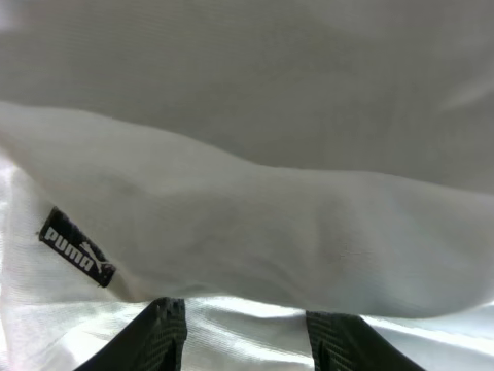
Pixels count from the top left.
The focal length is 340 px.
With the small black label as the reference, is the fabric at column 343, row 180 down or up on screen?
up
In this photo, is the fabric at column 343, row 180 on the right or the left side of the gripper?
right
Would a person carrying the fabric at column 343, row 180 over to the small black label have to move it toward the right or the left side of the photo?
left
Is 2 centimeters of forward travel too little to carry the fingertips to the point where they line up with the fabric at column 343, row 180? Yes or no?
no
